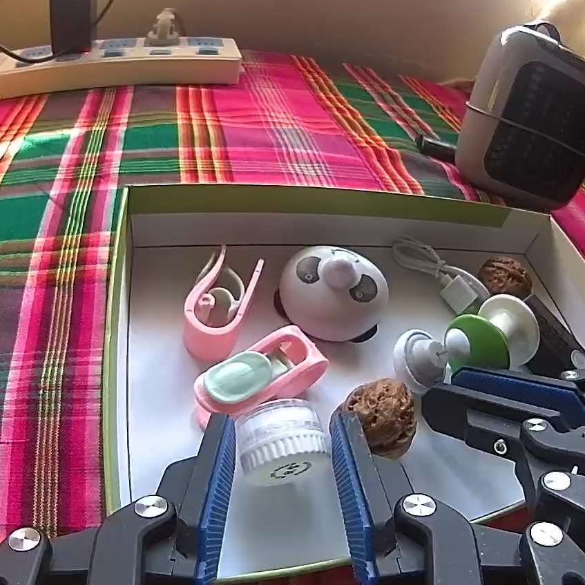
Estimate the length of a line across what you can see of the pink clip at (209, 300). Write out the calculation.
Physical span: about 2.2 cm
Opposite edges: (188, 293), (244, 314)
Span in pixels = sqrt((244 - 188)^2 + (314 - 293)^2) = 60 px
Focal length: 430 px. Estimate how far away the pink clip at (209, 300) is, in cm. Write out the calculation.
Distance from the camera = focal length * physical span / span in pixels = 430 * 2.2 / 60 = 15.8 cm
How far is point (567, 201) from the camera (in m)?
0.277
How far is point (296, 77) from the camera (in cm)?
37.4
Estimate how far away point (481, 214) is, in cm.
21.0
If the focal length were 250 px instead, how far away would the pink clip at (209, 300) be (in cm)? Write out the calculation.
Distance from the camera = focal length * physical span / span in pixels = 250 * 2.2 / 60 = 9.2 cm
